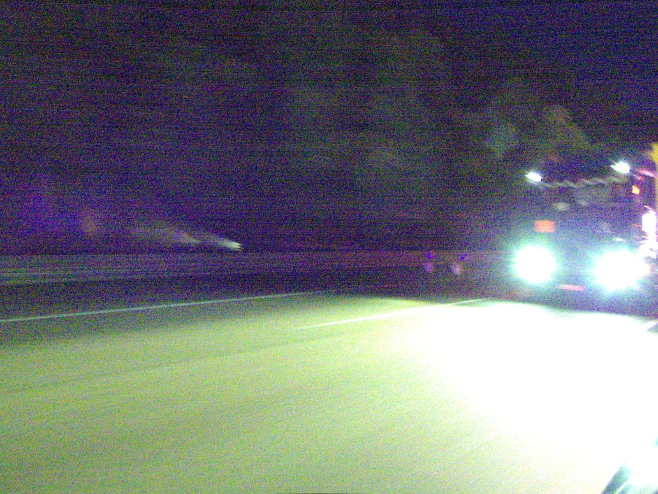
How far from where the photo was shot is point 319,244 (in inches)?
846

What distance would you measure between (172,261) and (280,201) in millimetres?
8200

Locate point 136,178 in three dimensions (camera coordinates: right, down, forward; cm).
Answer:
(-774, -266, 1623)

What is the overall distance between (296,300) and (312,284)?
11.9ft

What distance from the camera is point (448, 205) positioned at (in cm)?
2971

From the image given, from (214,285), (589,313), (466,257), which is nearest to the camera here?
(589,313)

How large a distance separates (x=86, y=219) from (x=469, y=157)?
2801 centimetres

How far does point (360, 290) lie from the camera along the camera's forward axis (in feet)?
41.0

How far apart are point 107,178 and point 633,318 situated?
16.8 metres

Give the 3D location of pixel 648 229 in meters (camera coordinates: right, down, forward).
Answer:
(7.57, -0.39, 9.78)

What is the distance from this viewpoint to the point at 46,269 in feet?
36.3

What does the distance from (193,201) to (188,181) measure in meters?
0.88

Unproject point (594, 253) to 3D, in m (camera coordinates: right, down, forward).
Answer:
(6.36, 0.15, 9.87)

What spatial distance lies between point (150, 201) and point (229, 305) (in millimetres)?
9431

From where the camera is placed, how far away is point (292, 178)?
67.0 ft

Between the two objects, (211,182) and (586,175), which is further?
(211,182)

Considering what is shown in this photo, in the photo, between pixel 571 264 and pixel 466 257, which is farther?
pixel 466 257

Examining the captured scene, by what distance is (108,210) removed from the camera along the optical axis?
49.2 feet

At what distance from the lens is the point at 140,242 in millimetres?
15737

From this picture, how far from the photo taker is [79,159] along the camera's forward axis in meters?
14.6

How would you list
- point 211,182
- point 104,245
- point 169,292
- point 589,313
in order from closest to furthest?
point 589,313
point 169,292
point 104,245
point 211,182

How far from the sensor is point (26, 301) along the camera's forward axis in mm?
9610
